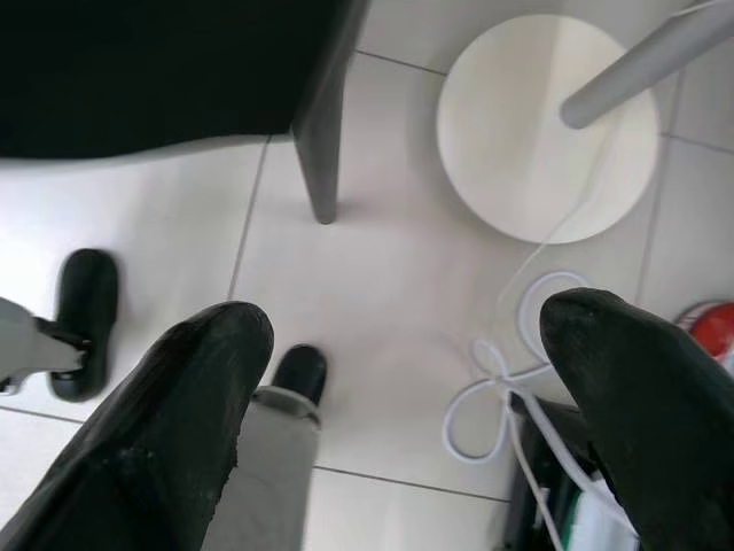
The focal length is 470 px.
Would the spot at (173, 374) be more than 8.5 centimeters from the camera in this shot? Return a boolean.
false
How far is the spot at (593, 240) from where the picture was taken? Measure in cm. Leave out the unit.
69.5
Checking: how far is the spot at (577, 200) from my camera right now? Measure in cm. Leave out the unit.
66.5
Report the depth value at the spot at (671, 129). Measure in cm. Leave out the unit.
74.9
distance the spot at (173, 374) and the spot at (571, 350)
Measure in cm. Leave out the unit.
7.3
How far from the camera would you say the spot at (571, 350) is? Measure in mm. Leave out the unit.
92
